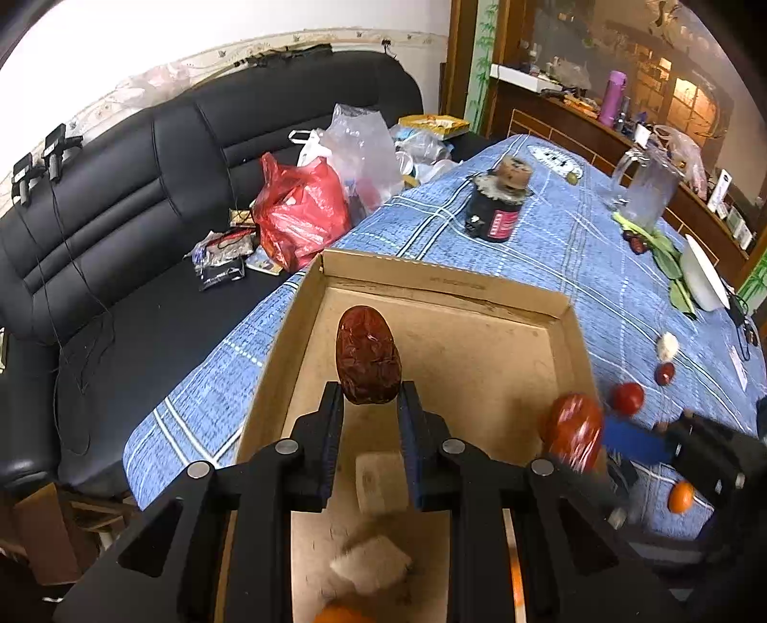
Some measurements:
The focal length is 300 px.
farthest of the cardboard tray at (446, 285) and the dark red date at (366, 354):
cardboard tray
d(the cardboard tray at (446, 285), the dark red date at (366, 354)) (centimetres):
12.0
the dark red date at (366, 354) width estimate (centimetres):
2.5
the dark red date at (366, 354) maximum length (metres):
0.043
